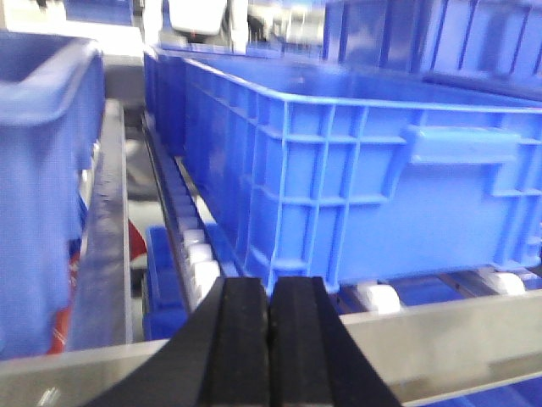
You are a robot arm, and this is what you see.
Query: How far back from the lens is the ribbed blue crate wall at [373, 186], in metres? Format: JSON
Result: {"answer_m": 0.332}
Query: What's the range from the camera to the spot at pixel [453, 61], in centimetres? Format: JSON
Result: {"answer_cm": 78.4}
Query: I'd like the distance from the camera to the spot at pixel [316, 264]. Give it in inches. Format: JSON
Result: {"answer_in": 13.4}
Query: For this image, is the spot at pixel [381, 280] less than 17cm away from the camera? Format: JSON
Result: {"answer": false}
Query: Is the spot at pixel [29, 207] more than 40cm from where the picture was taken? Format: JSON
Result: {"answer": false}
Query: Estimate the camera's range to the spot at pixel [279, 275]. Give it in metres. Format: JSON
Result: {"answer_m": 0.328}
